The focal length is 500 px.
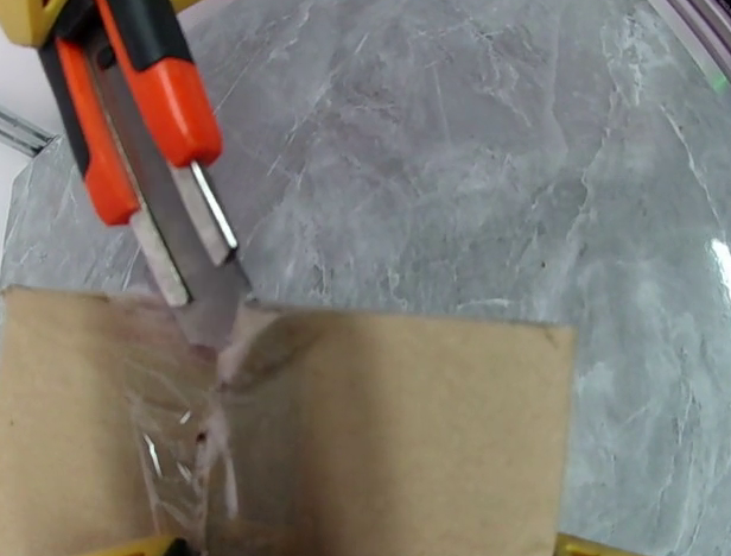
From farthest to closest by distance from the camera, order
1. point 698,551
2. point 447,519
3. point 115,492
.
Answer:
point 698,551 > point 115,492 > point 447,519

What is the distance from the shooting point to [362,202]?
0.941 feet

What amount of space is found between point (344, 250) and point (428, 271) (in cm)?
5.2

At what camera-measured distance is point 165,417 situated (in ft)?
0.30

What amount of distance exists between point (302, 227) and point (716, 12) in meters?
0.32

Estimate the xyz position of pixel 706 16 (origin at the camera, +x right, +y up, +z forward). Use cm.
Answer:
(22.3, 17.8, 22.6)

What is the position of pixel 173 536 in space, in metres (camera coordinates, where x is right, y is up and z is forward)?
(-0.037, -0.049, 0.082)

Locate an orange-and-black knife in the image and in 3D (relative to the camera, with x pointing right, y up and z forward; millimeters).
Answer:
(150, 122), at (-38, 28, 80)

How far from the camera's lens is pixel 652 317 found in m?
0.20

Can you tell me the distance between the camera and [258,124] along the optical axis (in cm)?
34.3

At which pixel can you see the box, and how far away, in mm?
(394, 444), 70 mm

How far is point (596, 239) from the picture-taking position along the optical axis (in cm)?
22.6

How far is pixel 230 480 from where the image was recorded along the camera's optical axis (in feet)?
0.25

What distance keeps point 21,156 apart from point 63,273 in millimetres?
302

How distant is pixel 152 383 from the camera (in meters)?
0.09

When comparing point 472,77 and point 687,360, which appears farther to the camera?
point 472,77

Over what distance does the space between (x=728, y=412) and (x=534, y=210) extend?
0.14 metres

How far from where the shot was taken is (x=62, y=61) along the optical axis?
0.276ft
